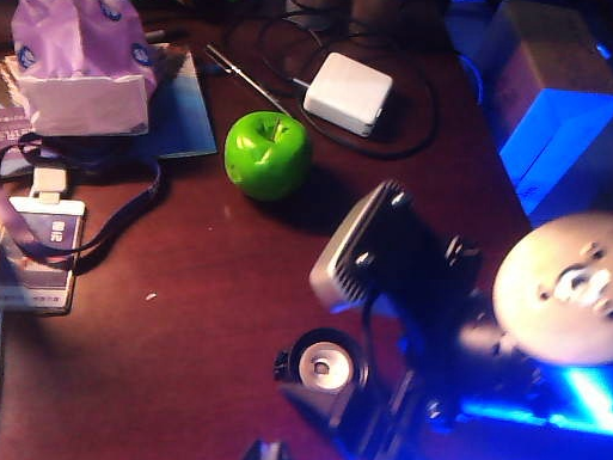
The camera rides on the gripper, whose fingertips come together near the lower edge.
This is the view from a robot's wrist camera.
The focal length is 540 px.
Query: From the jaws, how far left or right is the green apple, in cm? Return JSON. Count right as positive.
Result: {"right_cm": -4.1}
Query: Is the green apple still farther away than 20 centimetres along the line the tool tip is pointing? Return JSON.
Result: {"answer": true}
